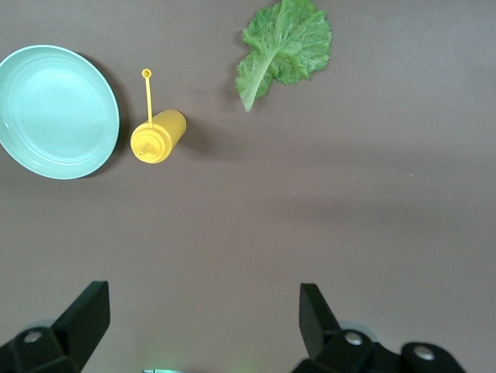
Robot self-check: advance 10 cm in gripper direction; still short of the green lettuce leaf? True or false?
True
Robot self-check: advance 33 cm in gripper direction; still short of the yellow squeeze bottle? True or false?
False
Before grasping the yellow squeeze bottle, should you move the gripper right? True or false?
False
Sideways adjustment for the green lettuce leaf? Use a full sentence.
The off-center distance of the green lettuce leaf from the gripper centerline is 9.7 cm to the right.
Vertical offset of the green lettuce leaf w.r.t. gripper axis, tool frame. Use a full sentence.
For the arm to point straight at the green lettuce leaf, its up/down shift in the gripper's own frame is 21.6 cm up.
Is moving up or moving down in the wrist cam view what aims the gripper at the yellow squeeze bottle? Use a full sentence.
In this camera frame, the fingers aim at the yellow squeeze bottle once they move up.
